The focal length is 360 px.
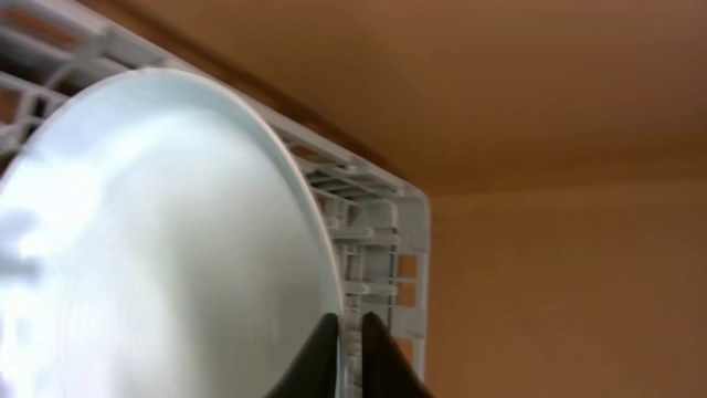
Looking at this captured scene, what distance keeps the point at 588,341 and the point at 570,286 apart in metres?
0.060

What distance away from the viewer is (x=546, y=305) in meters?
0.432

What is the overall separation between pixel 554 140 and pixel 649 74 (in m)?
0.108

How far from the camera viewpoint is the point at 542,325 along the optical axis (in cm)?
42.8

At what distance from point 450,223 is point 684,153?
10.29 inches

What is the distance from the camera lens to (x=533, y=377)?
0.417 m

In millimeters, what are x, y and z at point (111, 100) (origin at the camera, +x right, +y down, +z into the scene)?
(-91, -37, 136)

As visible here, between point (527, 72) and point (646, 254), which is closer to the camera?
point (527, 72)

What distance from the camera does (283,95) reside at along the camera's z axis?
1.038 feet

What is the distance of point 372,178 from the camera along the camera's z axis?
354mm

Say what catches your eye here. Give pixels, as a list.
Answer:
- pale blue plate (166,243)

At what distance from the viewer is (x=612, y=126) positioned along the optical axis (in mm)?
318

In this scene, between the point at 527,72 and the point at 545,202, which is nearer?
the point at 527,72

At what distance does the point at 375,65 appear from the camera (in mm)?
270

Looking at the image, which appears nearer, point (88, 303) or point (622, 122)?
point (88, 303)

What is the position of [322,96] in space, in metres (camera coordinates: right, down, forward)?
(-0.025, -0.089, 0.314)

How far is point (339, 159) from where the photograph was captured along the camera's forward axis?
0.307 meters

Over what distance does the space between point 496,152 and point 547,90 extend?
0.374 ft
